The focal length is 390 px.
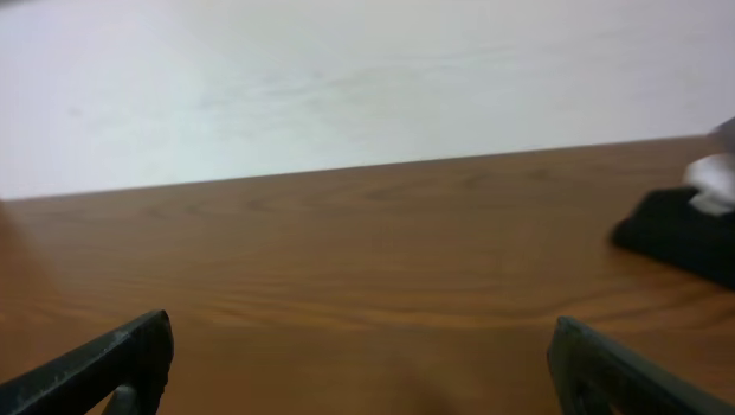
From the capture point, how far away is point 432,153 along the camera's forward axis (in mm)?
616

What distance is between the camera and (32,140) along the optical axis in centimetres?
76.1

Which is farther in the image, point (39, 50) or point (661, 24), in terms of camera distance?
point (39, 50)

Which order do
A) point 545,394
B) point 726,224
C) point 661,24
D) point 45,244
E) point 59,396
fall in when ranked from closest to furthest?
point 59,396, point 545,394, point 726,224, point 661,24, point 45,244

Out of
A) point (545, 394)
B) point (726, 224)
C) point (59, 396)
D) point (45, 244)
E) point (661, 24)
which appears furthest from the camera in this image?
point (45, 244)

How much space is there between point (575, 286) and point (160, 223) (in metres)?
0.572

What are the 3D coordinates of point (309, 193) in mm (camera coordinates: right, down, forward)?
(-89, -21, 590)

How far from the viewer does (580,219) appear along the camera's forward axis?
417 mm

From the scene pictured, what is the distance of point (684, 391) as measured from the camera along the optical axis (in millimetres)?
62

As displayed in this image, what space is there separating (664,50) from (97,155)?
0.958m

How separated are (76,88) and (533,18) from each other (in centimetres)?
76.4

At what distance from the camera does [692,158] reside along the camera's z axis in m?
0.486

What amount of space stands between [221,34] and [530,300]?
558 millimetres

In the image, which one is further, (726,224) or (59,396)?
(726,224)

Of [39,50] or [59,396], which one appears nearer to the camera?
[59,396]

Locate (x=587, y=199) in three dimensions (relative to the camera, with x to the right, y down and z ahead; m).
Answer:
(0.255, -0.009, 0.448)

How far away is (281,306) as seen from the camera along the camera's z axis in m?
0.381

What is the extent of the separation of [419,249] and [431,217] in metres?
0.064

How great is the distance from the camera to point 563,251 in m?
0.379

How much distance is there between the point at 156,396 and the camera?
0.089m

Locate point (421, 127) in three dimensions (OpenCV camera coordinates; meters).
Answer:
(0.084, -0.124, 0.597)

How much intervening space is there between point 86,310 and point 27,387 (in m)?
0.470

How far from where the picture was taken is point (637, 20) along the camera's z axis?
47.7cm
